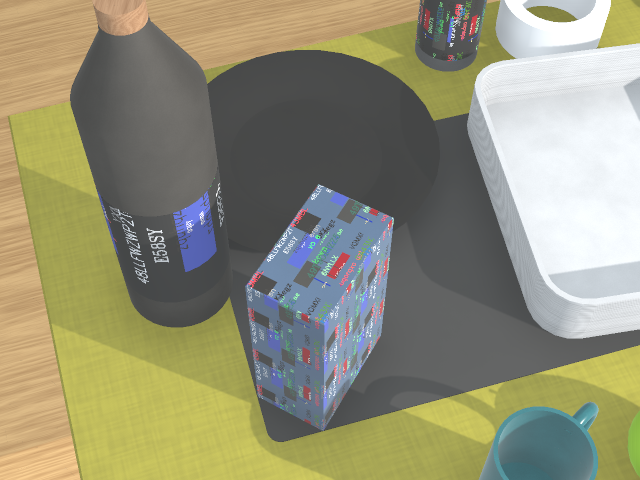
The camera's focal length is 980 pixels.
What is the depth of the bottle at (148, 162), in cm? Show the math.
True size ≈ 8.3 cm
Opposite edges: (91, 170), (215, 153)
Size in pixels = √((215 − 91)² + (170 − 153)²) = 125 px
Depth = focal length × true size ÷ size in pixels = 980 × 8.3 ÷ 125 = 65.1 cm
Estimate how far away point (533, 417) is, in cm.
66.2
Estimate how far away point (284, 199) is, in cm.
86.4
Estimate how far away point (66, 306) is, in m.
0.808
